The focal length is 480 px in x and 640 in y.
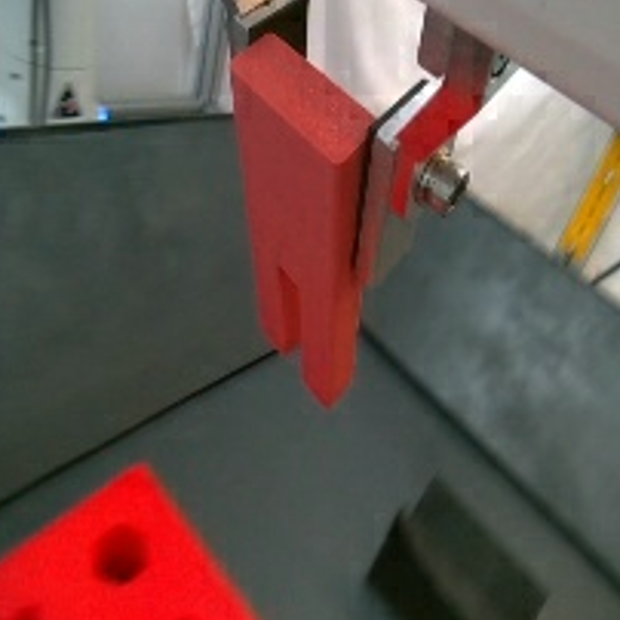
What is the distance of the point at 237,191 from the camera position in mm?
542

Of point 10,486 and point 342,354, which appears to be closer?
point 342,354

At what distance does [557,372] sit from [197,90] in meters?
0.835

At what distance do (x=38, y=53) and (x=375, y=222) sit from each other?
1.731 ft

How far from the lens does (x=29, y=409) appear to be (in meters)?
0.374

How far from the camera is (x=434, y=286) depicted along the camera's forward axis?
64.3 centimetres

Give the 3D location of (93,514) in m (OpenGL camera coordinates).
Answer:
(-0.149, -0.106, -0.327)

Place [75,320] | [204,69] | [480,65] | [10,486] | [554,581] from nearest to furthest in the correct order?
[480,65] → [10,486] → [75,320] → [554,581] → [204,69]

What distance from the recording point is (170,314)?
47.1 centimetres

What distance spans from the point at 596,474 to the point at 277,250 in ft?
1.740

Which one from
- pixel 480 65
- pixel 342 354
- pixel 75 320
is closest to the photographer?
pixel 480 65

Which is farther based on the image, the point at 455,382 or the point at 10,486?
the point at 455,382

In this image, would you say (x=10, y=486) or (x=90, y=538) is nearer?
(x=90, y=538)

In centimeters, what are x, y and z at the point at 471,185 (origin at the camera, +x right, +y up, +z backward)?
(24.2, 14.1, -72.8)

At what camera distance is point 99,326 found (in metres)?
0.419

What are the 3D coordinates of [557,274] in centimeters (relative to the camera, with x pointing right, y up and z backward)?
(31.0, 3.4, -61.1)

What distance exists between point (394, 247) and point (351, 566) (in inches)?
13.76

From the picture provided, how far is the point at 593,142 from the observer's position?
0.633 metres

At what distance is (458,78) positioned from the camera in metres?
0.098

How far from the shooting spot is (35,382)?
37.9cm

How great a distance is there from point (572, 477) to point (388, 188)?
536 mm

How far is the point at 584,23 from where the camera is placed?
0.205 feet
